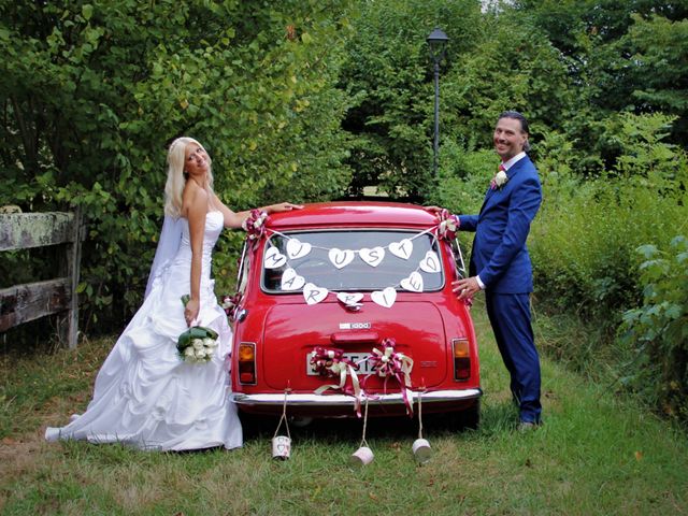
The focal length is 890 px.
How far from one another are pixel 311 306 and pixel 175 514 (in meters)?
1.83

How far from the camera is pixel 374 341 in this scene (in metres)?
5.93

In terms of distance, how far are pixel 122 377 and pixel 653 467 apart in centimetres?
360

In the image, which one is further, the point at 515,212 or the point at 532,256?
the point at 532,256

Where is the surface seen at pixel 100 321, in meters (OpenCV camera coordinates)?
(-2.82, 0.74, 10.27)

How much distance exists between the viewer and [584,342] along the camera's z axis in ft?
30.1

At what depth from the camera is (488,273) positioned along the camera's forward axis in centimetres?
620

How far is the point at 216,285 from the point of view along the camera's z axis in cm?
1116

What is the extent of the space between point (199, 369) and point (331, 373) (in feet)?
3.29

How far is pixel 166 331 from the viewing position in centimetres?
627

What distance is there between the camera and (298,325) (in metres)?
6.02

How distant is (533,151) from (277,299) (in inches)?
630

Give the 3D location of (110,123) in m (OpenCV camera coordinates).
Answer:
(-2.20, -1.27, 8.32)

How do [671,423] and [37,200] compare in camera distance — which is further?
[37,200]

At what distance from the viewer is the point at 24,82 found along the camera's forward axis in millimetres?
8000

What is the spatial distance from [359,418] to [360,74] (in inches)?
719

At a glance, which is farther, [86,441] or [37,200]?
[37,200]

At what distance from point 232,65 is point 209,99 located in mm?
837

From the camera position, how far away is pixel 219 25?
9414 millimetres

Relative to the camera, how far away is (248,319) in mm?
6176

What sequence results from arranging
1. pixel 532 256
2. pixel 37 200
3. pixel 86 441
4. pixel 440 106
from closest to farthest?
pixel 86 441 → pixel 37 200 → pixel 532 256 → pixel 440 106

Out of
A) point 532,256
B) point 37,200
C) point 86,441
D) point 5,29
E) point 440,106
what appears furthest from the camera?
point 440,106

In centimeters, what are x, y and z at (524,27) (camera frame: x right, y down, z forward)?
(509, -651, 2502)
